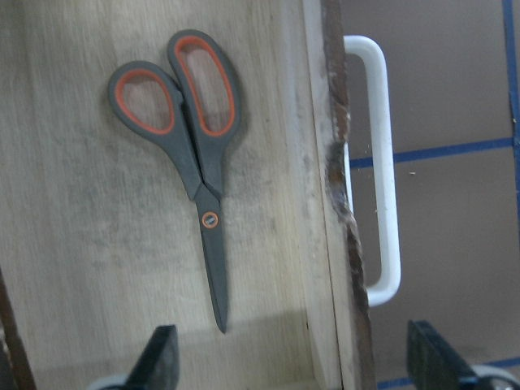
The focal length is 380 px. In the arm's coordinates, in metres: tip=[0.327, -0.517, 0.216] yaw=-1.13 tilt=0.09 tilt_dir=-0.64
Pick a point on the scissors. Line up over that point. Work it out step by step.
Scissors: pixel (196, 148)
Where the gripper would land: (269, 270)
Offset right in the image ~ -0.046 m
Offset up in the image ~ 0.085 m
Image right, in the arm's axes = (cos(yaw), sin(yaw)) = (cos(-1.13), sin(-1.13)) = (0.427, -0.904)
Image up, in the arm's axes = (-sin(yaw), cos(yaw)) = (0.904, 0.427)
Move = offset right * image right + offset up * image up = -0.046 * (0.427, -0.904) + 0.085 * (0.904, 0.427) = (0.057, 0.078) m
Target = tip + move = (0.327, -0.517) + (0.057, 0.078) = (0.384, -0.439) m
Length of the move = sqrt(0.057**2 + 0.078**2) = 0.097 m
Lined up to begin with (within 0.02 m)? 0.097 >= 0.02, so no
